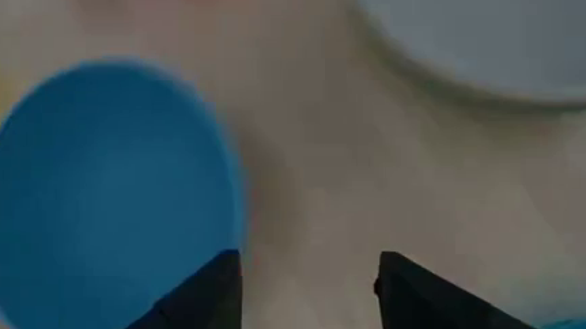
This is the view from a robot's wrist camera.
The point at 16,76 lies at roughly 31.5 cm from the camera.
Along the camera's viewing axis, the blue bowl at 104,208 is 27.5 cm out.
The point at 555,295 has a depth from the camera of 22.3 cm.
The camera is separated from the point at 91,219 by 27.2 cm.
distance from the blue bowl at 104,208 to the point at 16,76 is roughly 13.0 cm
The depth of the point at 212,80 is 28.0 cm.
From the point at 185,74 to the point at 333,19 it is 9.8 cm.
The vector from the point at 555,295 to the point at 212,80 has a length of 22.4 cm.
